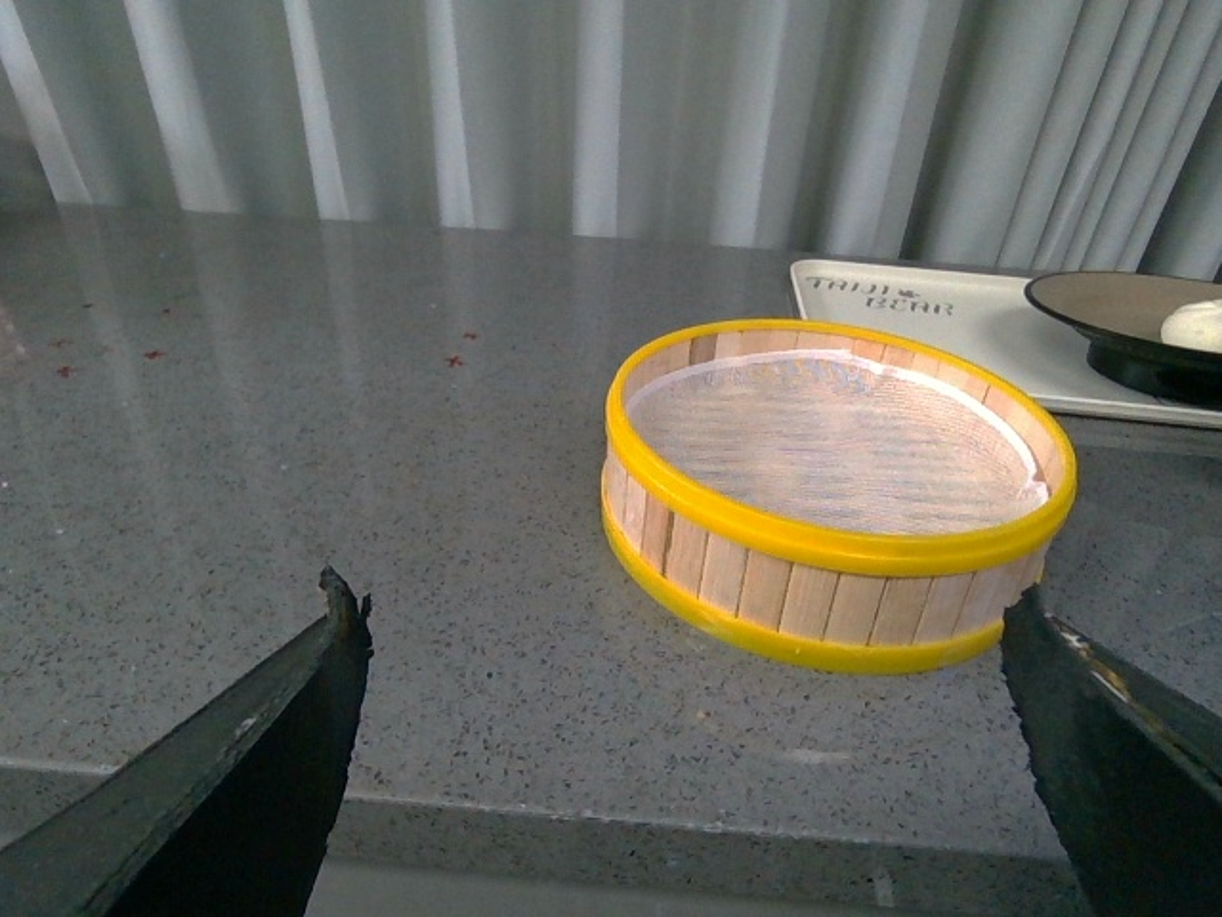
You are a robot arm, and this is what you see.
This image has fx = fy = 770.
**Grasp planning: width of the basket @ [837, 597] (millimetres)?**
About 186 mm.

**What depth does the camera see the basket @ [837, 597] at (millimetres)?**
About 292 mm.

